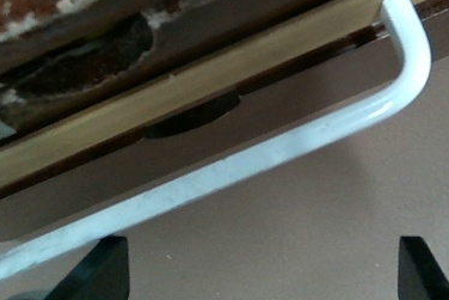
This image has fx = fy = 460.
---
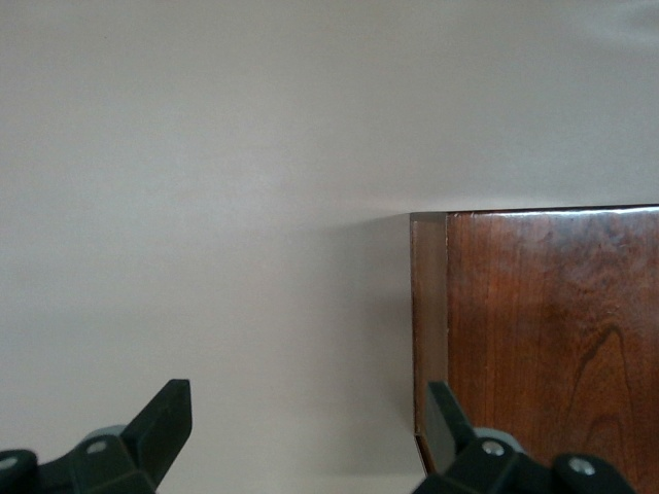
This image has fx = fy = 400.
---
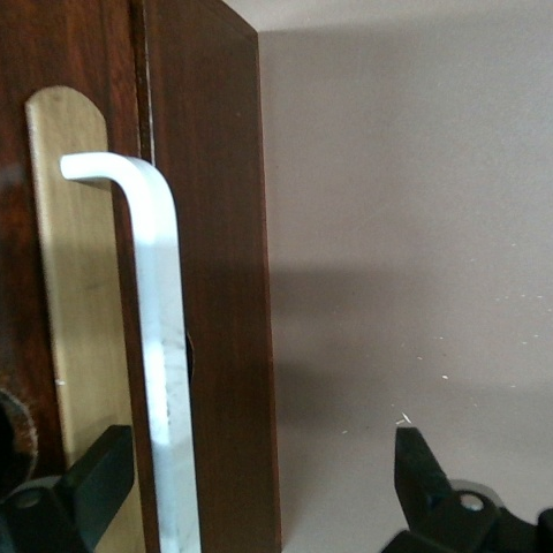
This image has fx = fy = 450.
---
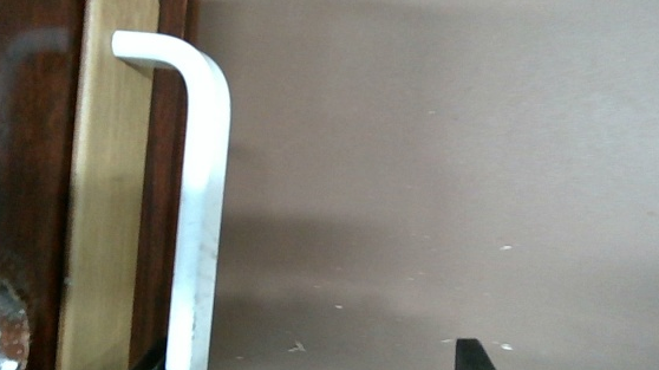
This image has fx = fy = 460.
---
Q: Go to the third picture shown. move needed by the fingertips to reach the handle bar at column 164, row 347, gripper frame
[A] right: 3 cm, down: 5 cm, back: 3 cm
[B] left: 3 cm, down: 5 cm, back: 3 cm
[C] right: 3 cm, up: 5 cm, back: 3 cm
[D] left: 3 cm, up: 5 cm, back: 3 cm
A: [D] left: 3 cm, up: 5 cm, back: 3 cm
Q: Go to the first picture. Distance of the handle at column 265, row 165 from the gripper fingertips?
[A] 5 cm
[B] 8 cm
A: [A] 5 cm
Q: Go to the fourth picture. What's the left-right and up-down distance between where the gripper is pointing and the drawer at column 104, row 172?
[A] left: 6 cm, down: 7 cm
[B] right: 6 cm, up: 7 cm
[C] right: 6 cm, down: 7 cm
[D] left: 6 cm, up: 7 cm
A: [D] left: 6 cm, up: 7 cm
